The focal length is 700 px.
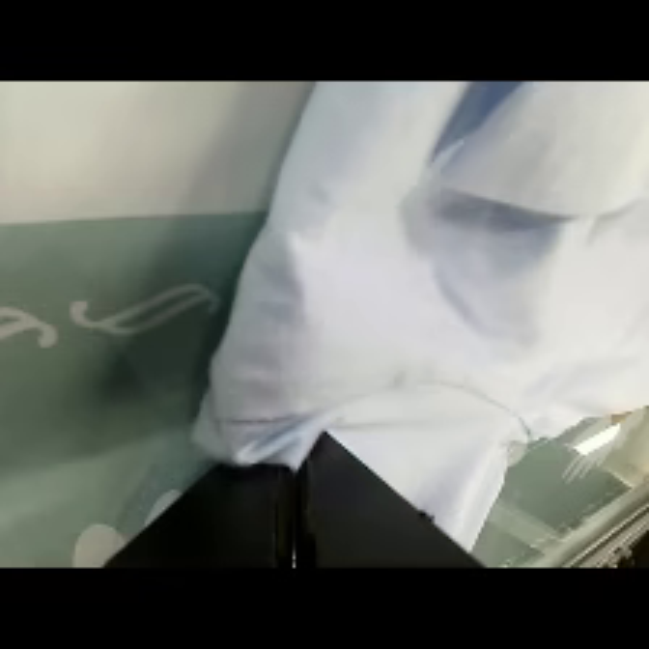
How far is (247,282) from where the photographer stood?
5.70 inches

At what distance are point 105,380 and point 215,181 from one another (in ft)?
0.152

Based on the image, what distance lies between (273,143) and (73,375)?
60 millimetres

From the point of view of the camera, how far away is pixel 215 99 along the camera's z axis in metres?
0.124

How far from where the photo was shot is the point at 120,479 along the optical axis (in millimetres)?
160

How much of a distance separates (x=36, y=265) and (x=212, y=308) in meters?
0.042

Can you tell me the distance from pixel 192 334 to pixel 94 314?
0.98 inches

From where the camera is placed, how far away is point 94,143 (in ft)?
0.372

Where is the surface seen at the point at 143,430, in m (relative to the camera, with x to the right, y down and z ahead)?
(-0.036, 0.021, 0.157)

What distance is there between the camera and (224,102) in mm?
125

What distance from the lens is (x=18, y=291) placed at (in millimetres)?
119

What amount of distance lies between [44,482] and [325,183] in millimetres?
86

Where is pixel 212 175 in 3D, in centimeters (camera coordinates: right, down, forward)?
(-1.7, -3.0, 13.2)

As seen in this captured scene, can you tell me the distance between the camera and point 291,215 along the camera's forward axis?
143 mm

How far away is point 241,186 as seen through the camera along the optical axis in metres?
0.138

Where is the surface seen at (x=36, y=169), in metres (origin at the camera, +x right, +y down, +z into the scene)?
(-0.042, -0.026, 0.110)

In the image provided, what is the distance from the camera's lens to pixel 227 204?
0.452ft
